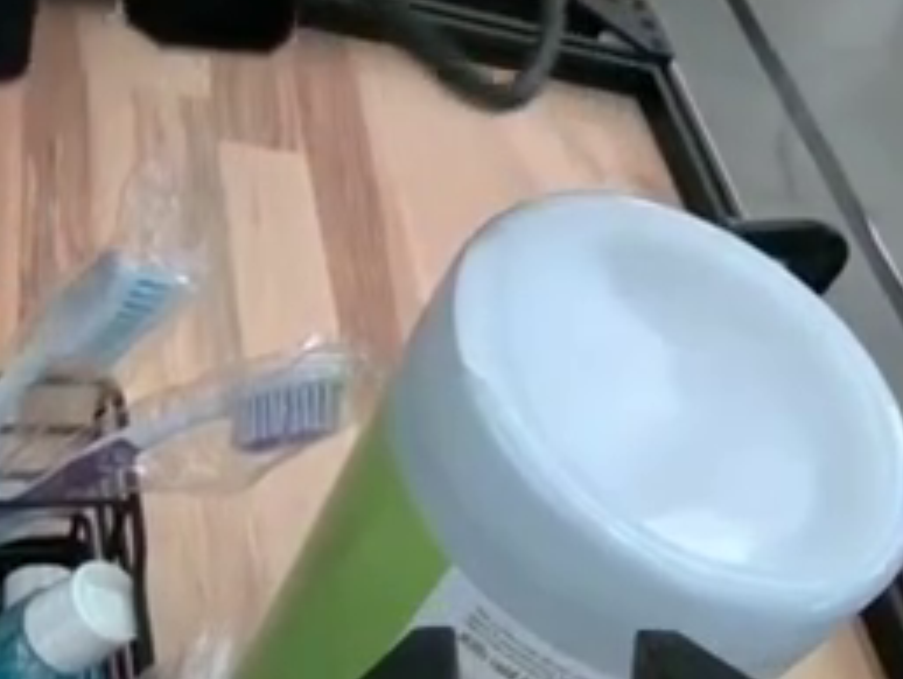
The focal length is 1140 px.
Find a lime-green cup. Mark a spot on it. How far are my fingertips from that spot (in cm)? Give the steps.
Where the fingertips would meet: pixel (546, 672), depth ≈ 10.9 cm
Lime-green cup: pixel (631, 512), depth ≈ 19.3 cm
Forward = object depth - fingertip depth = 19.3 - 10.9 = 8.4 cm
Right of the fingertips ≈ 2.3 cm
Down from the fingertips ≈ -1.3 cm
Total distance = √(forward² + right² + down²) = √(8.4² + 2.3² + (-1.3)²) = 8.8 cm
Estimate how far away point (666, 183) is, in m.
0.659
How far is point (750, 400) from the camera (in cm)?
22.3
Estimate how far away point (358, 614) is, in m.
0.249
